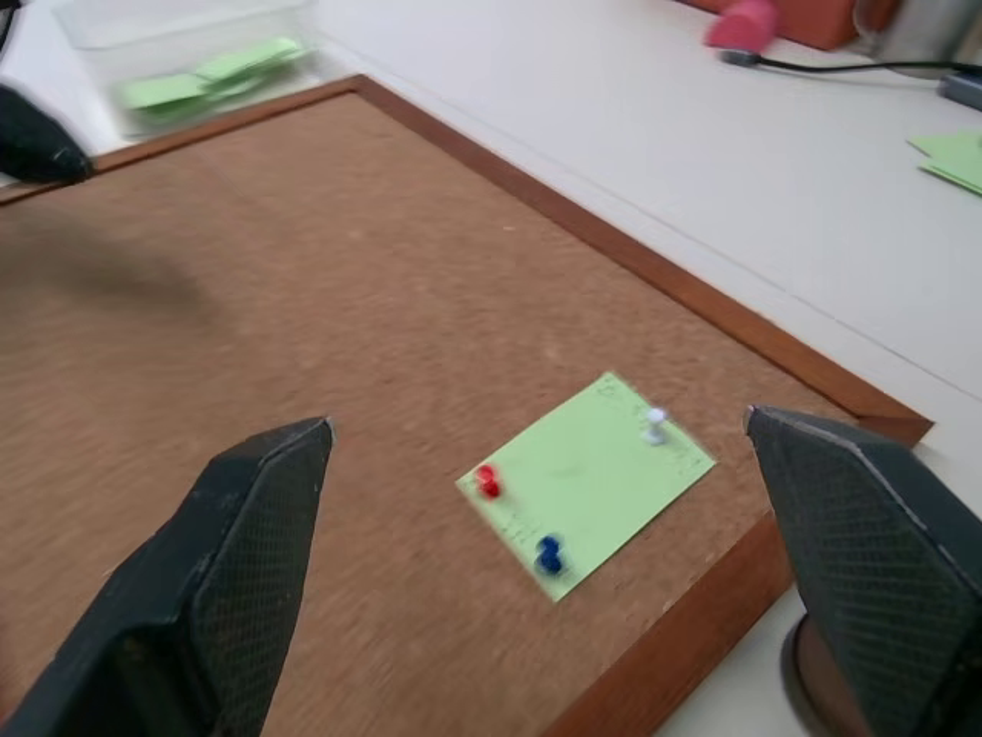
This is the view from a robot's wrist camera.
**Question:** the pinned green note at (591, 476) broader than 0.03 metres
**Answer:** yep

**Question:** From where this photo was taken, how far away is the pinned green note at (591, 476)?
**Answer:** about 0.201 metres

